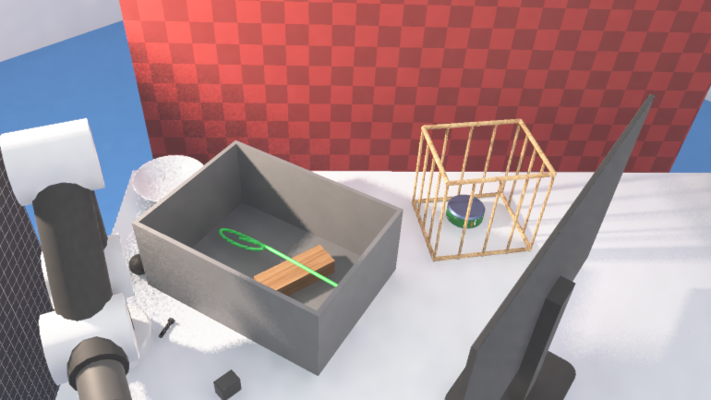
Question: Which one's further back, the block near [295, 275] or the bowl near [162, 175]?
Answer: the bowl

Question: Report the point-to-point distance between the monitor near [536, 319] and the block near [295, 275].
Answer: about 0.49 m

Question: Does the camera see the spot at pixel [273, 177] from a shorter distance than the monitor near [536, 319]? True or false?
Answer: false

